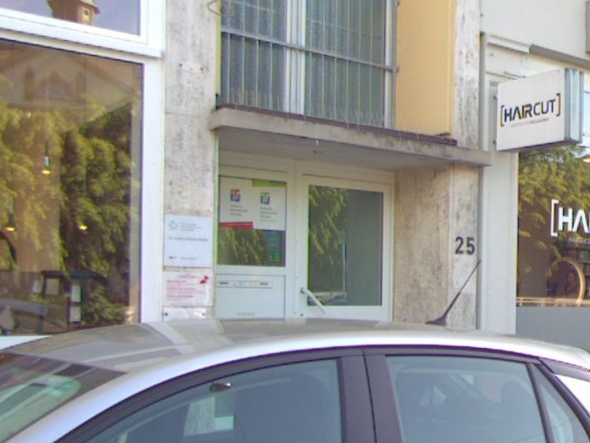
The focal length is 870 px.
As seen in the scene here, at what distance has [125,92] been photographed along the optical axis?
7347 millimetres

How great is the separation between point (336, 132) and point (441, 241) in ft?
5.09

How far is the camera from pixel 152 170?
6474 mm

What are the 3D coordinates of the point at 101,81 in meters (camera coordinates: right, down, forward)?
(-1.56, -1.12, 8.03)

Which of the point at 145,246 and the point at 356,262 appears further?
the point at 356,262

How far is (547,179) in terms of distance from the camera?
1518 centimetres

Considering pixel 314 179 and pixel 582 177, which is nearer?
pixel 314 179

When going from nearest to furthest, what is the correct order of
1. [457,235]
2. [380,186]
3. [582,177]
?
[457,235], [380,186], [582,177]

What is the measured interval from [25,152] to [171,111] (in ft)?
14.1

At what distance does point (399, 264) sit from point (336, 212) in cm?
138

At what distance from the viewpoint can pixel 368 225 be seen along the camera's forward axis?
29.0ft

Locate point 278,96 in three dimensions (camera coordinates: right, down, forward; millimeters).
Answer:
(-110, -1037, 7873)

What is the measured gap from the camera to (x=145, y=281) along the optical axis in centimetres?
639

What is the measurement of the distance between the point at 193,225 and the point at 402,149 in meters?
1.91

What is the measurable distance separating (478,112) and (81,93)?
11.7 ft

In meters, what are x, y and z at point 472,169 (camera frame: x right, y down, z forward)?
(1.59, -0.46, 7.75)

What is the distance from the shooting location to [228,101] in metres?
7.39

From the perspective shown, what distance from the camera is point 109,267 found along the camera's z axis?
25.1 ft

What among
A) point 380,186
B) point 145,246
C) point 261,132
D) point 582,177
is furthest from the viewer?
point 582,177

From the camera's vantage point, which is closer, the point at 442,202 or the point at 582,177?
the point at 442,202

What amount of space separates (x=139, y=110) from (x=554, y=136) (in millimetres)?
3286

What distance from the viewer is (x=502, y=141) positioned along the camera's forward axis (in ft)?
25.6

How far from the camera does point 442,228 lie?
7736 millimetres
